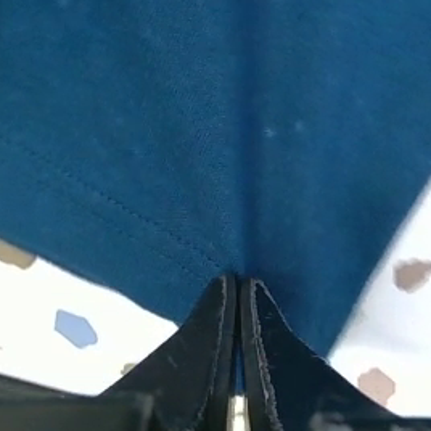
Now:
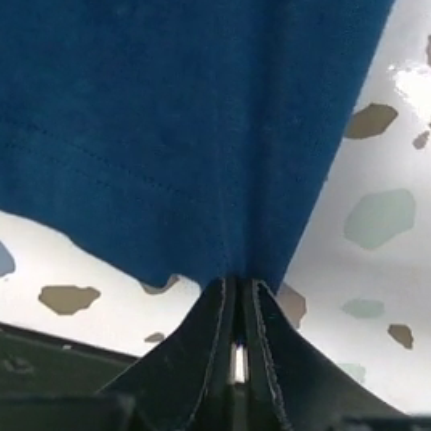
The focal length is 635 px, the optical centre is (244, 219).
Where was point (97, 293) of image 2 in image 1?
hidden
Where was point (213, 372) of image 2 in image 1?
on the gripper
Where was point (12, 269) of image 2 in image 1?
[93, 341]
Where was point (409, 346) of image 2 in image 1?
out of view
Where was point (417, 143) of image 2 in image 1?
out of view
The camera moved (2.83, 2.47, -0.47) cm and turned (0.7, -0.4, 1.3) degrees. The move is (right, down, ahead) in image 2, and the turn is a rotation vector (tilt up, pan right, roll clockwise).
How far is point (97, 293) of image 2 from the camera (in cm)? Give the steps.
Match in image 1: hidden, so can't triangulate
Depth ~ 19.2 cm
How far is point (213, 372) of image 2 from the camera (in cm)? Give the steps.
Match in image 1: it moves with the camera, so can't triangulate
Depth ~ 8.9 cm
